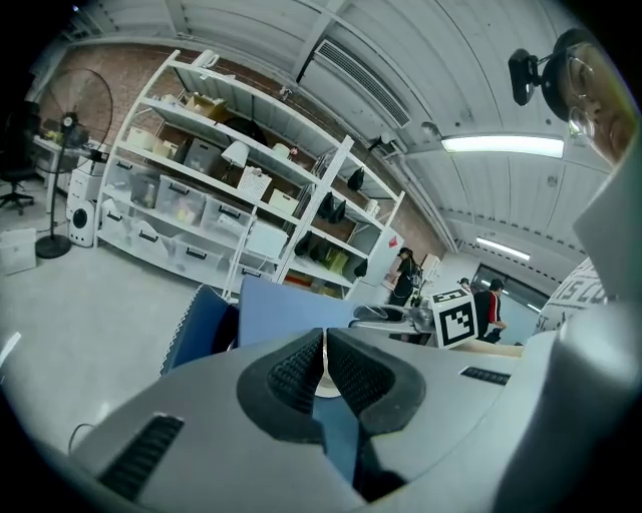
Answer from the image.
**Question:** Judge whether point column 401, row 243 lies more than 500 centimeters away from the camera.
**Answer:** Nope.

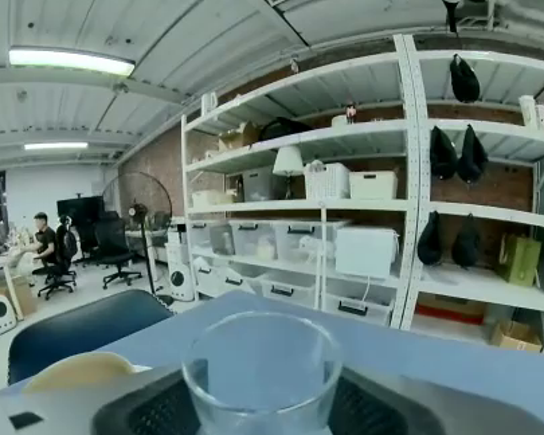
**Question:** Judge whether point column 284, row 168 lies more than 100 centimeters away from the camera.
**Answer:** Yep.

